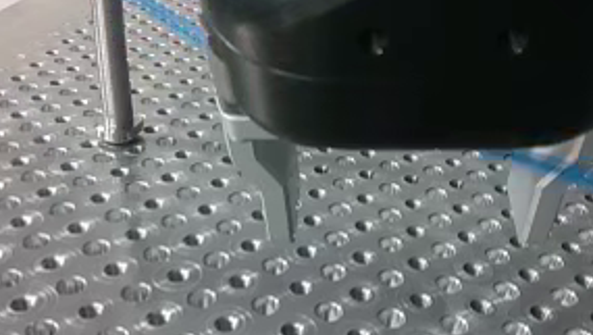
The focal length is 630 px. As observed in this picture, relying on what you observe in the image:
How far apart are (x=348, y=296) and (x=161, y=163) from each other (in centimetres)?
11.1

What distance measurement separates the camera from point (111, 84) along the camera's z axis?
27.4 centimetres

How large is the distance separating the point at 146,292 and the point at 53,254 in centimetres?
3.7

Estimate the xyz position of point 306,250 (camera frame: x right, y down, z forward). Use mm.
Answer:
(4, 30, 227)

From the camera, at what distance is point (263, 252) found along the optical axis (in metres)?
0.223

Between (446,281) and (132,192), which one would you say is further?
(132,192)

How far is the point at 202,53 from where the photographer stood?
0.393 meters

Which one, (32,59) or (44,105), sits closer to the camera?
(44,105)

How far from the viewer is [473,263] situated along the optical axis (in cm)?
22.3

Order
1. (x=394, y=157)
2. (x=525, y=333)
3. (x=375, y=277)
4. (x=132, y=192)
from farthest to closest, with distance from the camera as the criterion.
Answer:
(x=394, y=157)
(x=132, y=192)
(x=375, y=277)
(x=525, y=333)

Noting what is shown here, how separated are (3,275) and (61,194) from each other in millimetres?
47

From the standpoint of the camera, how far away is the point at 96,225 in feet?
0.762

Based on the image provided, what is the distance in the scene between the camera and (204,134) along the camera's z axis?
0.300m

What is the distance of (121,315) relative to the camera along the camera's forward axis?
19.3 centimetres

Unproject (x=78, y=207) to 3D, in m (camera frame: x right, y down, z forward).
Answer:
(-0.080, 0.015, 0.242)

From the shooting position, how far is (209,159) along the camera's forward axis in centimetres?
27.9

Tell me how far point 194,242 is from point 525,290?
11.8cm
